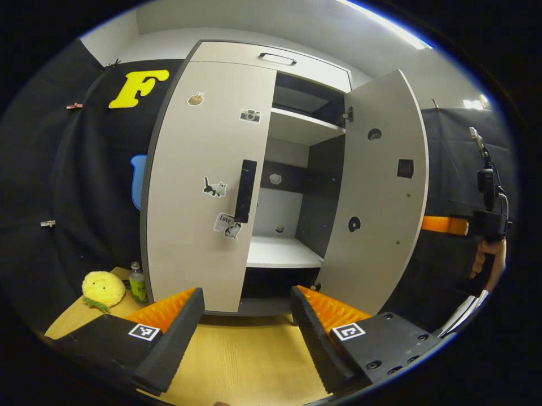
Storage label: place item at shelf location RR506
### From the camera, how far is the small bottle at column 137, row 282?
434mm.

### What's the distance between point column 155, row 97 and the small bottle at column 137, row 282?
894mm.

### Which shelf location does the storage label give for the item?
The label gives shelf location RR506.

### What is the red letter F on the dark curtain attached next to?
The letter F is yellow, not red, and it's on the dark backdrop to the left of the cabinet.

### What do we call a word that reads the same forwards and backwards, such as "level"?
A word that reads the same in both directions is called a palindrome.

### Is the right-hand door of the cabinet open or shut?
The right-hand door of the cabinet is open.

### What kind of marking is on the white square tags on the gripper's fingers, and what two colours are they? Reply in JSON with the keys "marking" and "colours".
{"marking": "square code-like marker", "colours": ["black", "white"]}

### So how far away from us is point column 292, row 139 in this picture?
668mm.

